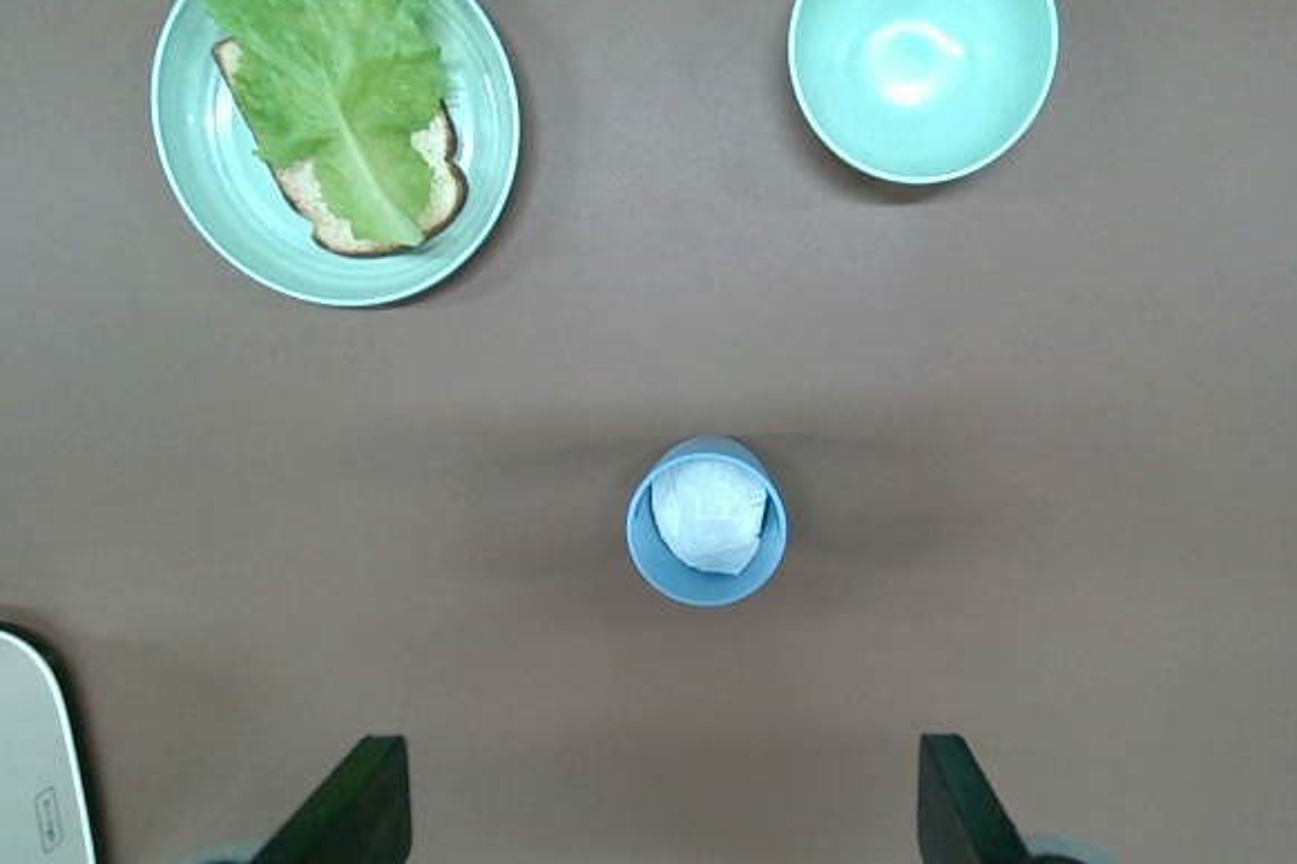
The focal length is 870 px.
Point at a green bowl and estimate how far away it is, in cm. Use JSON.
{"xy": [925, 10], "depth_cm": 46.1}
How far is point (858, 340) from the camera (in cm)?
51.2
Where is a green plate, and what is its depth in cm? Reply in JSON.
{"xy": [226, 188], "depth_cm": 48.3}
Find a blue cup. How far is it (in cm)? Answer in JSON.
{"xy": [681, 583], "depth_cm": 46.2}
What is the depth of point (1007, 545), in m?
0.535
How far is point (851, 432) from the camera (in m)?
0.522
